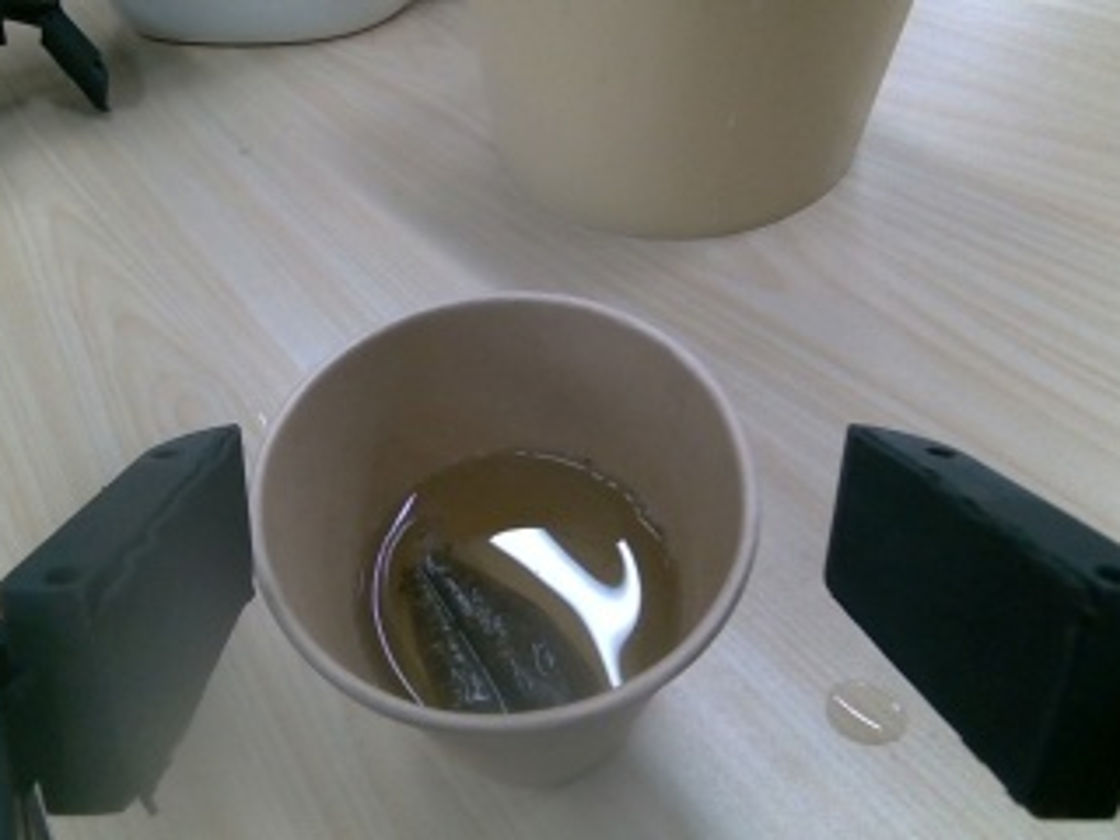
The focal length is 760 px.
Operator: In the real world, how wide is the small drop at (862,712)?
Robot: That'd be about 1.6 centimeters.
Operator: Of the two, the tea bag at (484,621) and the small drop at (862,712), which is closest to the camera?
Robot: Looks like the tea bag.
Operator: what's the real distance the cup at (502,526) to the tea bag at (484,621)
Robot: About 2.0 centimeters apart.
